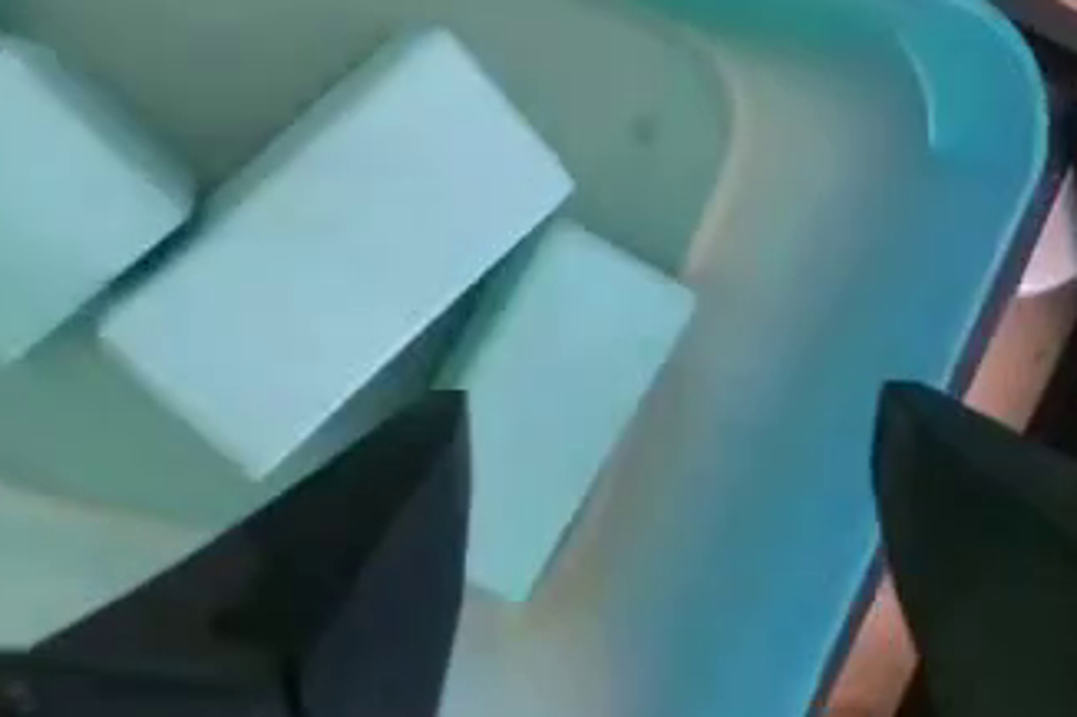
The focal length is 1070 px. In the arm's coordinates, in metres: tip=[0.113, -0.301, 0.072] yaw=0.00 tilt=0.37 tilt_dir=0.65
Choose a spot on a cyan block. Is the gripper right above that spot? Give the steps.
Cyan block: at (576, 325)
Spot straight below the gripper: (528, 323)
Error right in the image ≈ 0.008 m
Error up in the image ≈ 0.000 m
Image right, in the arm's axes = (cos(yaw), sin(yaw)) = (cos(0.00), sin(0.00)) = (1.000, 0.000)
Image up, in the arm's axes = (-sin(yaw), cos(yaw)) = (0.000, 1.000)
Move = error right × image right + error up × image up = 0.008 × (1.000, 0.000) + 0.000 × (0.000, 1.000) = (0.008, 0.000) m
New position = tip + move = (0.113, -0.301) + (0.008, 0.000) = (0.121, -0.301) m
Distance to move = √(0.008² + 0.000²) = 0.008 m
Lined up (within 0.02 m)? 0.008 < 0.02, so yes
